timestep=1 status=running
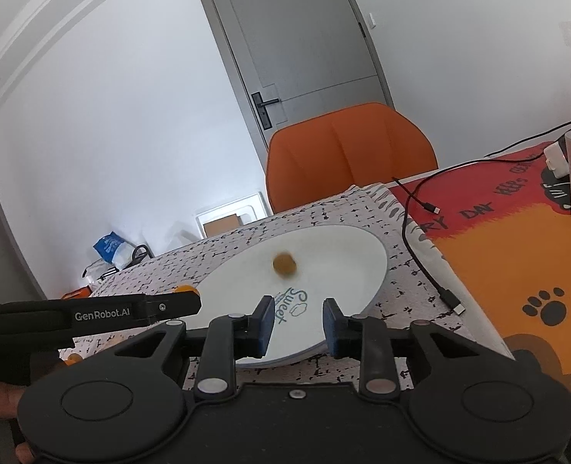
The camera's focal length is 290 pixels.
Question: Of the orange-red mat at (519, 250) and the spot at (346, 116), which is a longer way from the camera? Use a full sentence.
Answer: As for the orange-red mat at (519, 250) and the spot at (346, 116), the farther away is the spot at (346, 116).

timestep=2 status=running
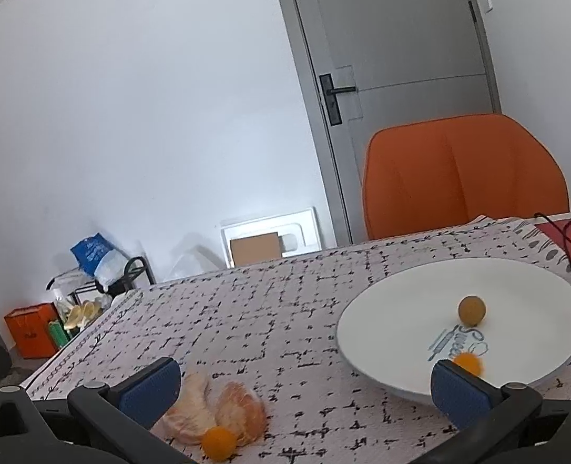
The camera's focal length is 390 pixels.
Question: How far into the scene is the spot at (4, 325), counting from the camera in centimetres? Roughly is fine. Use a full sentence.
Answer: In this image, the depth of the spot at (4, 325) is roughly 223 centimetres.

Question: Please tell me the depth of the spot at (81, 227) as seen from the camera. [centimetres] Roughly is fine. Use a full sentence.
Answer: The estimated depth of the spot at (81, 227) from the camera is 204 centimetres.

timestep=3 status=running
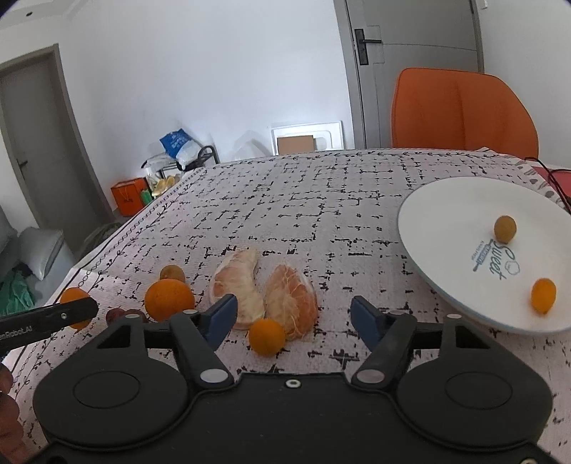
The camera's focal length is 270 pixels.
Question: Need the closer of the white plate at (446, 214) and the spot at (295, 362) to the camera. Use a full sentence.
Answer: Comparing the white plate at (446, 214) and the spot at (295, 362), the smaller distance from the camera belongs to the spot at (295, 362).

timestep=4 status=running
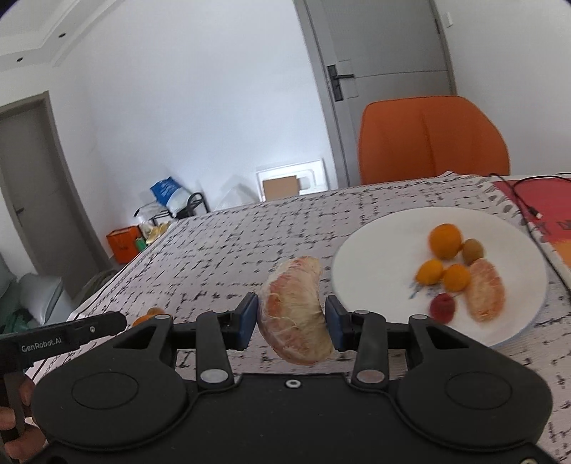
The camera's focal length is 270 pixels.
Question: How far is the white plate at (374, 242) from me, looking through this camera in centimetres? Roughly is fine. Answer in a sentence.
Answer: The camera's distance to the white plate at (374, 242) comes out to 28 centimetres.

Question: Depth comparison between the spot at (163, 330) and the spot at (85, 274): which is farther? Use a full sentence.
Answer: As for the spot at (163, 330) and the spot at (85, 274), the farther away is the spot at (85, 274).

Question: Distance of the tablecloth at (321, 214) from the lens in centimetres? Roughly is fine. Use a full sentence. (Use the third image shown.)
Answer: The range from the camera to the tablecloth at (321, 214) is 30 centimetres.

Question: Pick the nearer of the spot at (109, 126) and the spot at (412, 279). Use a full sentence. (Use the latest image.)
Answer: Looking at the spot at (109, 126) and the spot at (412, 279), what sits nearer the lens is the spot at (412, 279).

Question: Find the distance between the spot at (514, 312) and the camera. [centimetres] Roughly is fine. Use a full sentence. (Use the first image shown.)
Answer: The photo places the spot at (514, 312) at a depth of 16 centimetres.

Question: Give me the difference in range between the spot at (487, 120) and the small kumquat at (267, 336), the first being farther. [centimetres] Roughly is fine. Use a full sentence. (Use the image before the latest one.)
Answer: Behind the small kumquat at (267, 336), at a greater camera distance, sits the spot at (487, 120), by 39 centimetres.

